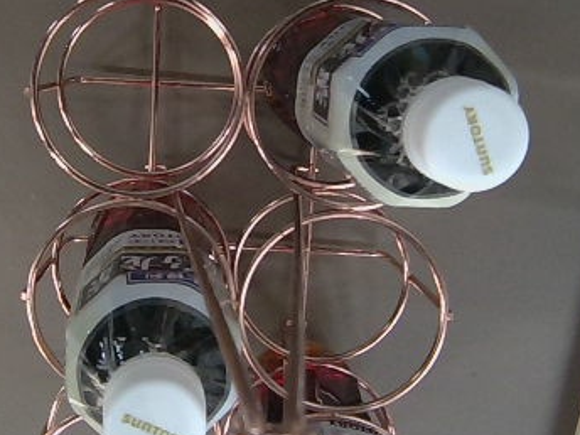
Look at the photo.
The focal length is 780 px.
farther target (the spot at <365, 96>, the spot at <127, 51>) = spot at <127, 51>
the spot at <53, 236> depth from viewpoint (millimeters) = 429
depth reading for the spot at <422, 95> (millimeters) = 234
